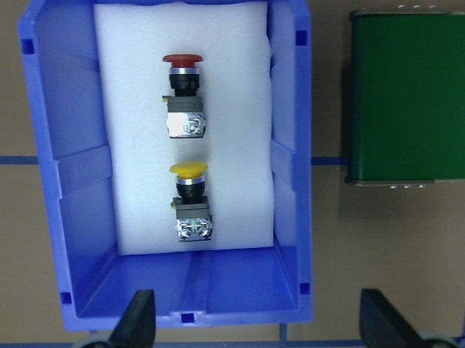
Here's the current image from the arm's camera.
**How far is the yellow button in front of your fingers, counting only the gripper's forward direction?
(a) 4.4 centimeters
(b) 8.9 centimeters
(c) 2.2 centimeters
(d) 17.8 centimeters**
d

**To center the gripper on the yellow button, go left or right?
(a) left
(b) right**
a

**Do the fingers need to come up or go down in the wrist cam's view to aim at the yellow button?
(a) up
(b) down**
a

